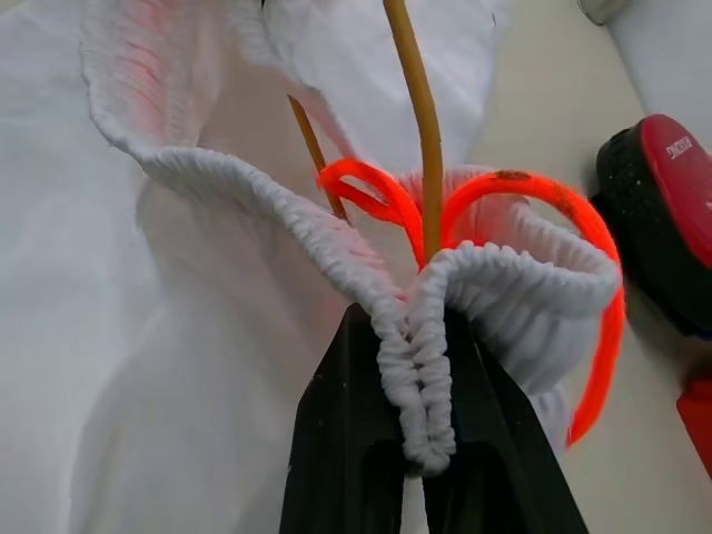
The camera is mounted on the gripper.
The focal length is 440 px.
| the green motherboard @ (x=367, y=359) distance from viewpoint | can't see any green motherboard |
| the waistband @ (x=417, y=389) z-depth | 6.0 cm |
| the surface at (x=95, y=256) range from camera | 18.1 cm |
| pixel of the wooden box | not in frame |
